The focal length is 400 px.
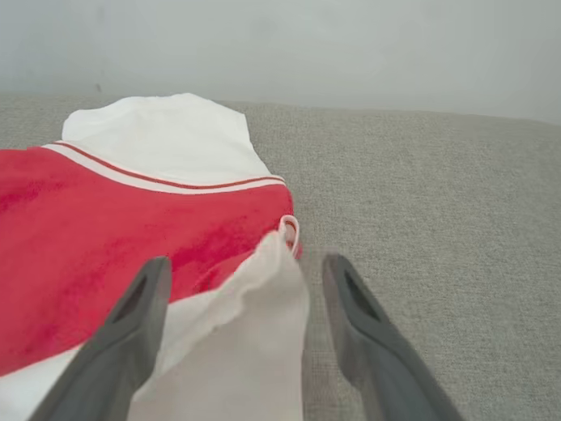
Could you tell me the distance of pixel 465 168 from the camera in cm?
30.7

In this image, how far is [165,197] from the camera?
23.4 centimetres

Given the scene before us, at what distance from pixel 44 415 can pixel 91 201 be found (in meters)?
0.188

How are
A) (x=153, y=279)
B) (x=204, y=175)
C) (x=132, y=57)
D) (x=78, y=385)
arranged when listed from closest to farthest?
1. (x=78, y=385)
2. (x=153, y=279)
3. (x=204, y=175)
4. (x=132, y=57)

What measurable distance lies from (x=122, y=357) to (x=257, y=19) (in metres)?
0.442

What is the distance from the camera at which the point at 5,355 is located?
16.6cm

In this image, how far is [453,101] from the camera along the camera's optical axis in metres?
0.522

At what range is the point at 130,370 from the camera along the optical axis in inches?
3.05

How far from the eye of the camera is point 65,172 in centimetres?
23.9

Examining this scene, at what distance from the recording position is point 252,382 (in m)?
0.169

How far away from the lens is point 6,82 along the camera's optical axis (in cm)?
49.5

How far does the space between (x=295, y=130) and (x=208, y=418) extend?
0.223m

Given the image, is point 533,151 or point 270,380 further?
point 533,151

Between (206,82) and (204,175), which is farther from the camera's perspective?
(206,82)

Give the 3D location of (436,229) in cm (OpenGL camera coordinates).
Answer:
(9.8, -1.2, -25.4)

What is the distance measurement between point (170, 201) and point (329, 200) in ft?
0.330

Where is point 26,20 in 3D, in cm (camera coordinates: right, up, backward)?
(-28.1, 21.0, -44.5)

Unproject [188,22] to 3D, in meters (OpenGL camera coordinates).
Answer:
(-0.101, 0.204, -0.452)

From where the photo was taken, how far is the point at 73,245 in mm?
207

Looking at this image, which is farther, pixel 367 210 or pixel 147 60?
pixel 147 60

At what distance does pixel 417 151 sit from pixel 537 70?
28.9cm

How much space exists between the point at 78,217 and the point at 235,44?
321mm

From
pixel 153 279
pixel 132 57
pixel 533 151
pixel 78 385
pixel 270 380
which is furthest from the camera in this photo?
pixel 132 57
